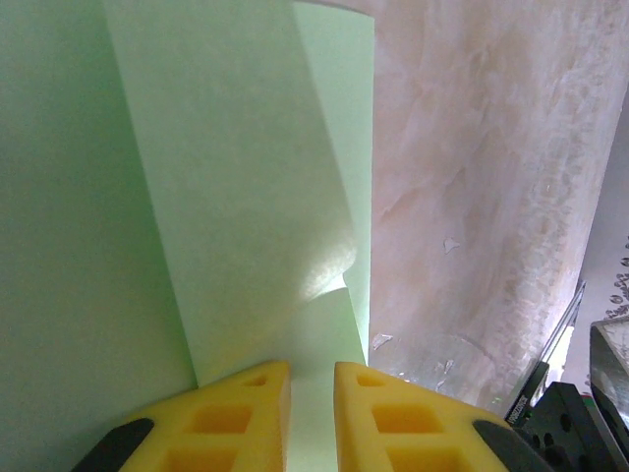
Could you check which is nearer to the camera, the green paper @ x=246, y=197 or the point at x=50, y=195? The point at x=50, y=195.
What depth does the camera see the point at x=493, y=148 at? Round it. 17 cm.
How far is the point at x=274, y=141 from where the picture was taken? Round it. 8 cm.
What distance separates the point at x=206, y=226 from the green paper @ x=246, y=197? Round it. 1 cm.
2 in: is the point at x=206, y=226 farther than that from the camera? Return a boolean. True
